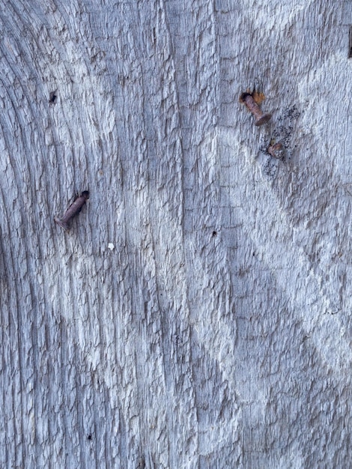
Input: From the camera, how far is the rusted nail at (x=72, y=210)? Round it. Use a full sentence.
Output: The rusted nail at (x=72, y=210) lies at roughly 25cm from the camera.
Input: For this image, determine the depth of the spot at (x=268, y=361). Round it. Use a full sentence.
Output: From the lens, the spot at (x=268, y=361) is about 25cm away.
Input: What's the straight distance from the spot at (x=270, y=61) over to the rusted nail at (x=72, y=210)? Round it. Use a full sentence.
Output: The estimated distance from the rusted nail at (x=72, y=210) to the spot at (x=270, y=61) is 9cm.
